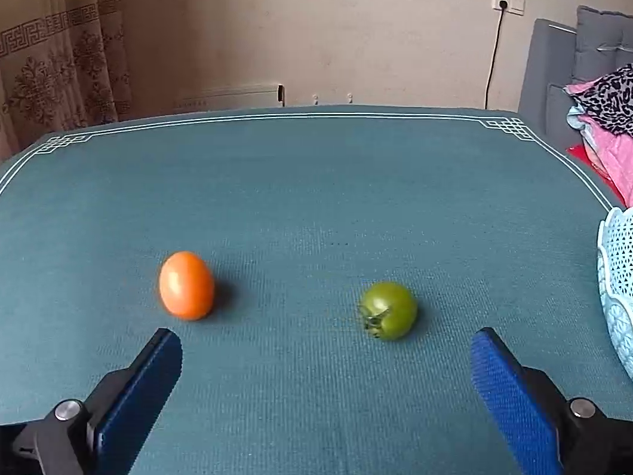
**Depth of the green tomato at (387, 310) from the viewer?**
20.0 centimeters

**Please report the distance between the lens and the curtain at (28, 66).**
46.9 centimeters

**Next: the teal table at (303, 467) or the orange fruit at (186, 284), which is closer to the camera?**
the teal table

